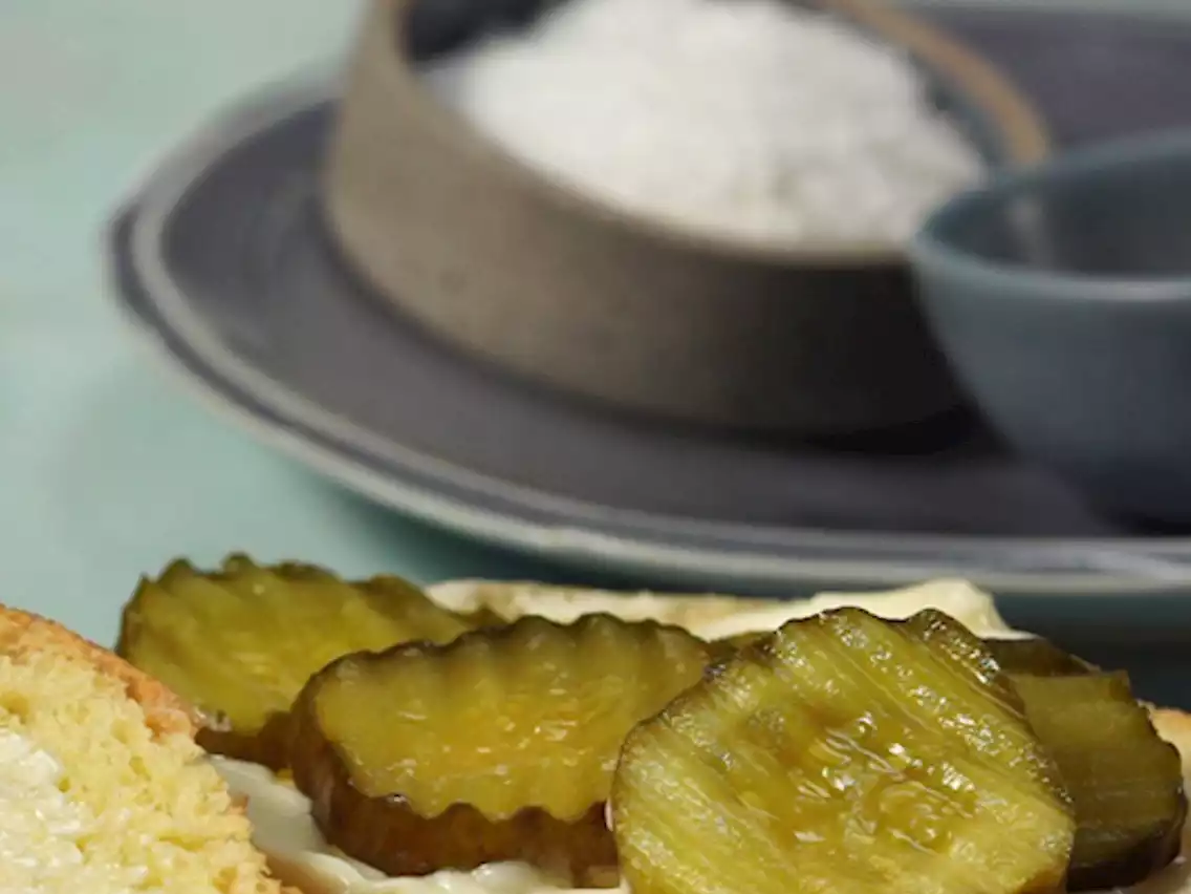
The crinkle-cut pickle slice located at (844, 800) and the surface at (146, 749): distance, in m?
0.065m.

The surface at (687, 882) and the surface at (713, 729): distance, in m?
0.016m.

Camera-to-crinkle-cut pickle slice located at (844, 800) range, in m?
0.308m.

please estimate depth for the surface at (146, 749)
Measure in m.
0.316m.

